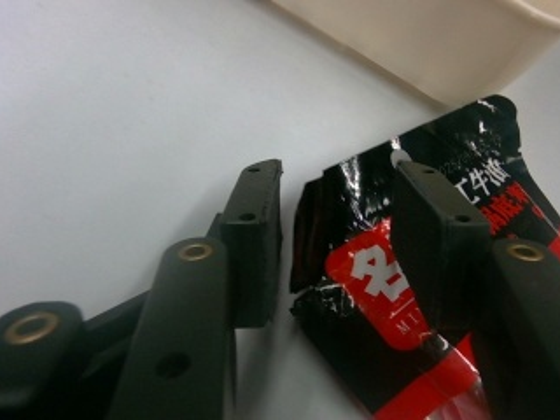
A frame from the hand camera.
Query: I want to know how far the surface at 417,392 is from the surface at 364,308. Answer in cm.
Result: approximately 2 cm
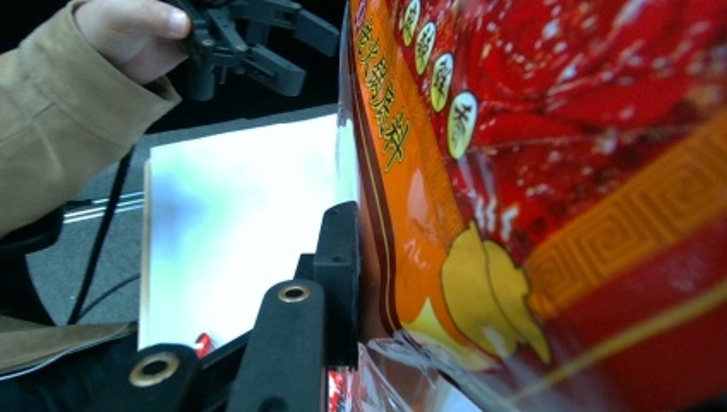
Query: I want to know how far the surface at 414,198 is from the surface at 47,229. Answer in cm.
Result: approximately 50 cm
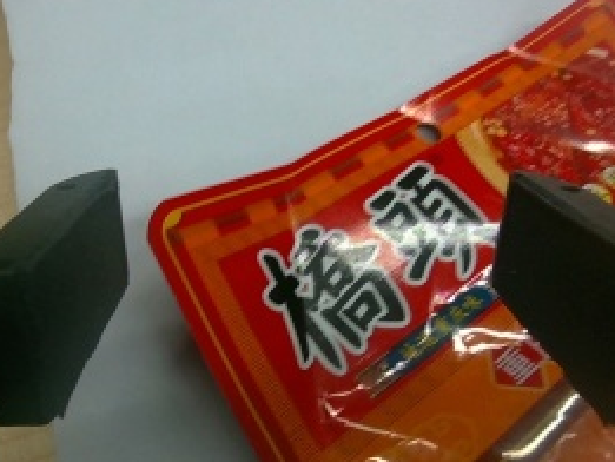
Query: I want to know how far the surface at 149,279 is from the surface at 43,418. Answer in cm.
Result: approximately 5 cm
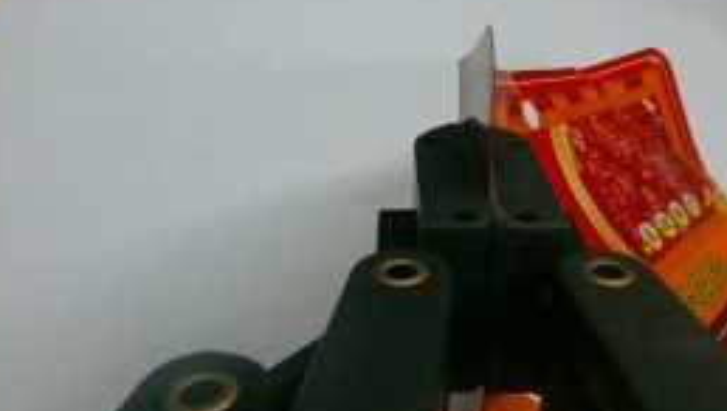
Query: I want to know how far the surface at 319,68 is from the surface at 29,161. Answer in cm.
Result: approximately 11 cm
